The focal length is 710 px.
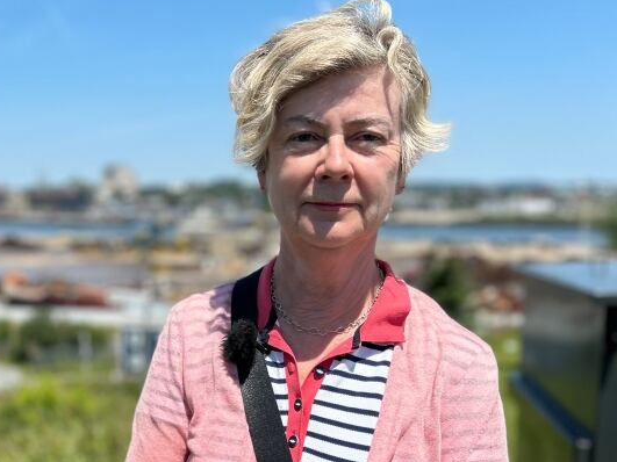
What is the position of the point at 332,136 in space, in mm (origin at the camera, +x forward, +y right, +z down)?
(1118, 38, -149)

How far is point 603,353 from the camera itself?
2833 mm

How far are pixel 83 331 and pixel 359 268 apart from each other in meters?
44.1

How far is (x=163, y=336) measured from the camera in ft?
4.20

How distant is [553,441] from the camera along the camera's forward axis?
324 centimetres

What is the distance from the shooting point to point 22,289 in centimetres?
7173

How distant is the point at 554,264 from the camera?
384 cm

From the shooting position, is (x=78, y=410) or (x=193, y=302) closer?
(x=193, y=302)

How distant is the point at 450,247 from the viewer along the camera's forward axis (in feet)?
230

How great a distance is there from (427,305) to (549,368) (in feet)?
8.23

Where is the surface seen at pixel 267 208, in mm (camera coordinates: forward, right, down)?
(1456, -84, -47)

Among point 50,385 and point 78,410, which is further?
point 50,385

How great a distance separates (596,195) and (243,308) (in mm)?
65403

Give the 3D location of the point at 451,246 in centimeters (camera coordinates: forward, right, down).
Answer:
(7578, 1498, 163)

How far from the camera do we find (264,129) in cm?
114

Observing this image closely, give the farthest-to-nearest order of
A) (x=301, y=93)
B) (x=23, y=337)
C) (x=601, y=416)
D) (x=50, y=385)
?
(x=23, y=337), (x=50, y=385), (x=601, y=416), (x=301, y=93)

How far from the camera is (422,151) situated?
1.21m

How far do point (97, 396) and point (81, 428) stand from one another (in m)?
8.68

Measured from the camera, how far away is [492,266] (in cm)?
6343

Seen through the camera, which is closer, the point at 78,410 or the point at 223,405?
the point at 223,405

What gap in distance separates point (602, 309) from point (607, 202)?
5076 centimetres

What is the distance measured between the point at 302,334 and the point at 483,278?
6386 centimetres

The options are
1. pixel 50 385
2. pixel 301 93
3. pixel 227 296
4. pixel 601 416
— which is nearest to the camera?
pixel 301 93
